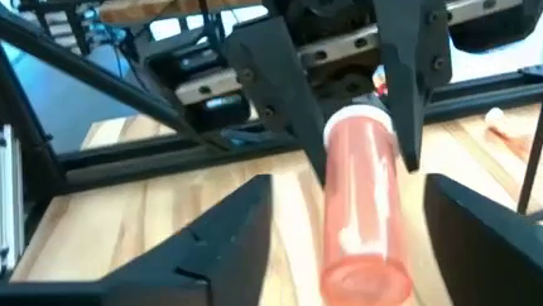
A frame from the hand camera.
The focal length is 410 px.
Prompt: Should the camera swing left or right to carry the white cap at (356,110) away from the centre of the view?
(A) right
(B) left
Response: B

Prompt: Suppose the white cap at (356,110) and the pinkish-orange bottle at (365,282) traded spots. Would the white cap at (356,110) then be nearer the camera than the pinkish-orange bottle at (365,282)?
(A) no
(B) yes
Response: B

